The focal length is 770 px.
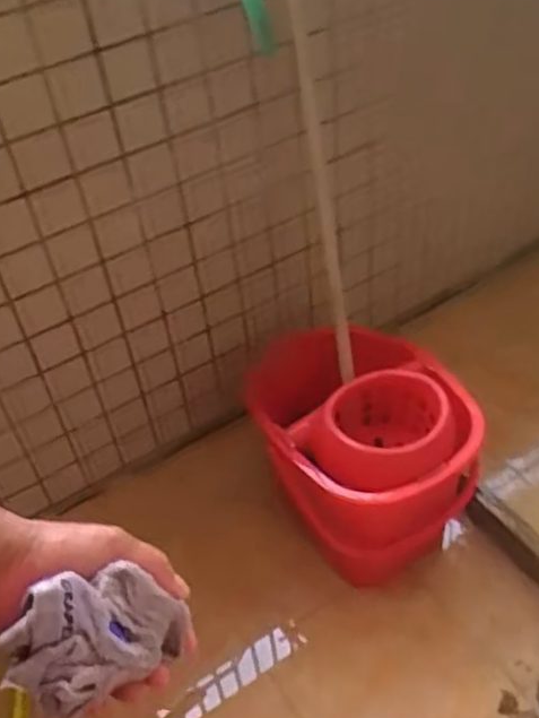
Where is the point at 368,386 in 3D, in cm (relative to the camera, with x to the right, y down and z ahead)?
(15.2, 4.2, 117.6)

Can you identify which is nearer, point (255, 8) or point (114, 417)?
point (255, 8)

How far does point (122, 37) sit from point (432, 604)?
1.00 metres

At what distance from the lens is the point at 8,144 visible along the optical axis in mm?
1049

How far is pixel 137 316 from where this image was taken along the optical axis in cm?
133.0

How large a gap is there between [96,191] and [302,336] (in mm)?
436

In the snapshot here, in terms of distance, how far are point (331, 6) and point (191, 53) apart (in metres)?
0.27

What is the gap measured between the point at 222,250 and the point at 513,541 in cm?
70.1

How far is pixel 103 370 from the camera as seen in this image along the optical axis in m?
1.36

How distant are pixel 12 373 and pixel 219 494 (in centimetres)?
45.3

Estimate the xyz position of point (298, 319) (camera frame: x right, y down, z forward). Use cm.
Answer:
(5.7, -7.6, 149.4)

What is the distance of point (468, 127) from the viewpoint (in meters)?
1.52

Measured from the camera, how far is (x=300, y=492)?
1198mm

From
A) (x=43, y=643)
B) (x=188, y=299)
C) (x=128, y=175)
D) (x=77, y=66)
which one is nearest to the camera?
(x=43, y=643)

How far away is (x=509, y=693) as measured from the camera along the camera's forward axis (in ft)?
3.82

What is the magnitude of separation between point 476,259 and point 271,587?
862mm

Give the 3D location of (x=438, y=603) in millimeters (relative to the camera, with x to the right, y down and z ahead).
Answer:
(287, 413, 1287)

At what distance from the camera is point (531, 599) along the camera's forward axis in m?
1.24

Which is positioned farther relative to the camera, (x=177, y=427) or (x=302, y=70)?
(x=177, y=427)

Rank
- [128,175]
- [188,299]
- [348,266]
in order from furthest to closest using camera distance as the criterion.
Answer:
[348,266]
[188,299]
[128,175]

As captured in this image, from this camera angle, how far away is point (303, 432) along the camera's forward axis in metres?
1.15

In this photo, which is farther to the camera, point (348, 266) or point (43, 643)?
point (348, 266)

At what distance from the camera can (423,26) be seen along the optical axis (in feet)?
4.31
